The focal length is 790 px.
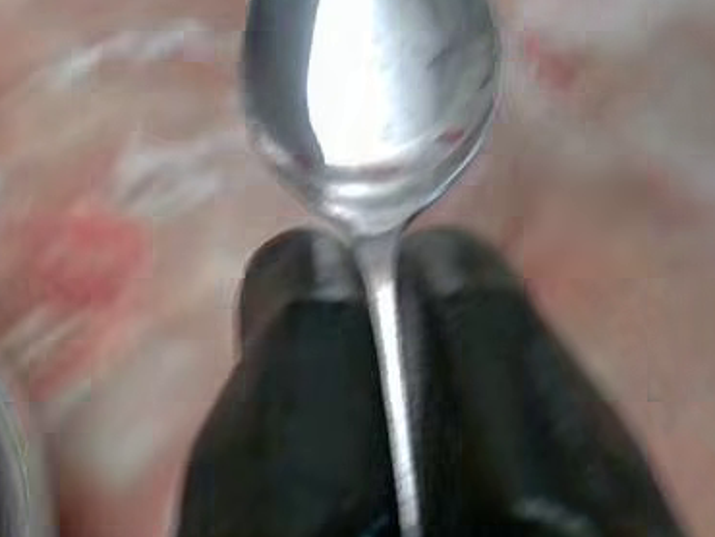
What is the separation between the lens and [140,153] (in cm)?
20.2

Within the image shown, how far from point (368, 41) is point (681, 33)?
0.463 ft

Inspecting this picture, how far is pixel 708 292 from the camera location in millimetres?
172

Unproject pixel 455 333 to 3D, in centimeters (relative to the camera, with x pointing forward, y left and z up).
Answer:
(7.3, -0.9, -0.6)

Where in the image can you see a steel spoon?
[371, 55]

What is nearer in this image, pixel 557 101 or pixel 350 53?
pixel 350 53

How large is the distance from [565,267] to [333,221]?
75mm

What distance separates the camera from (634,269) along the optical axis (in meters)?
0.174

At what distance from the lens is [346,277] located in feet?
0.286

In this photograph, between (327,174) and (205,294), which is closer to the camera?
(327,174)

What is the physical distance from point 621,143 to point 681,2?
2.60 inches

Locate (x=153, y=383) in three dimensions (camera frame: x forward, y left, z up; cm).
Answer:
(16.0, 4.3, -2.4)

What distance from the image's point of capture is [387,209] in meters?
0.113

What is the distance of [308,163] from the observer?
11.7cm

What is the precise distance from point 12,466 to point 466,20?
0.110 m

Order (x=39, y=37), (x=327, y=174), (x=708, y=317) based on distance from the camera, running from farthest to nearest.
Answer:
1. (x=39, y=37)
2. (x=708, y=317)
3. (x=327, y=174)

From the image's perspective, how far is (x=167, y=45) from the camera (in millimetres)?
229

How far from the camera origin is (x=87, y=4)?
0.798 ft
